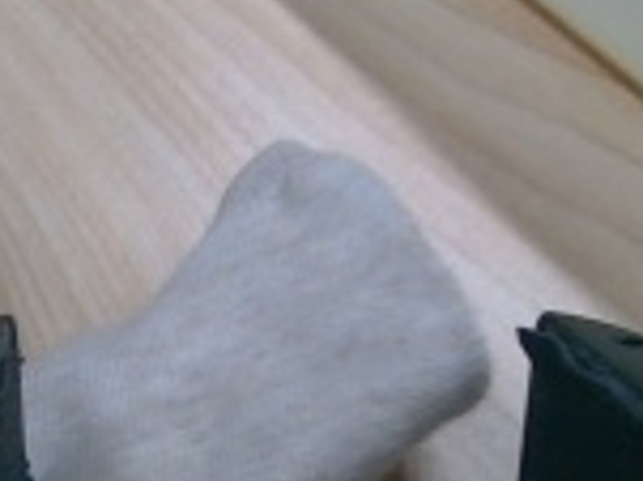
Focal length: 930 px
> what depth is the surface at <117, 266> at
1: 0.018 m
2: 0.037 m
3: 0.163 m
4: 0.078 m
3
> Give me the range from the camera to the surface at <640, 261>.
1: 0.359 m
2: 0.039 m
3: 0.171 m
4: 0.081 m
3
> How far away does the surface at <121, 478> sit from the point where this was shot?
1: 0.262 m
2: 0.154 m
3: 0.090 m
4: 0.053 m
3
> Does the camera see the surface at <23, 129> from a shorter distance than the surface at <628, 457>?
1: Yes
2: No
2
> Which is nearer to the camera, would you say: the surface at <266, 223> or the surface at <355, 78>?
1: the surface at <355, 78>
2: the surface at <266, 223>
2
